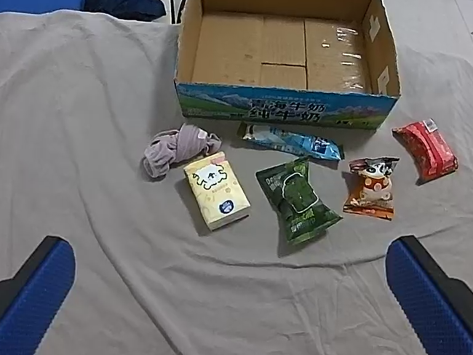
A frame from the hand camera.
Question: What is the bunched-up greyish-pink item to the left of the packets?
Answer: A crumpled piece of cloth

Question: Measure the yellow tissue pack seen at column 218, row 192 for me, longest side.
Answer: 98 millimetres

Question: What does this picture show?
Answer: Several colourful packets and a bunched-up cloth lie on a pale grey sheet in front of an open cardboard box, with two gripper fingers at the edges.

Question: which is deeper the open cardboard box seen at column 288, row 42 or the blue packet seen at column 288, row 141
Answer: the open cardboard box

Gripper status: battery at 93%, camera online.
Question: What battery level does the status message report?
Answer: 93%

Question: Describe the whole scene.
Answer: An open, empty cardboard box with a blue printed side sits at the top of a surface covered with a pale grey cloth. In front of it are a yellow pack with a cartoon face, a bunched-up greyish-pink cloth, and blue, green, orange and red packets. Two dark blue gripper fingers reach in from the lower left and right.

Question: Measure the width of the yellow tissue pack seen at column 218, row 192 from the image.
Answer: 64 millimetres

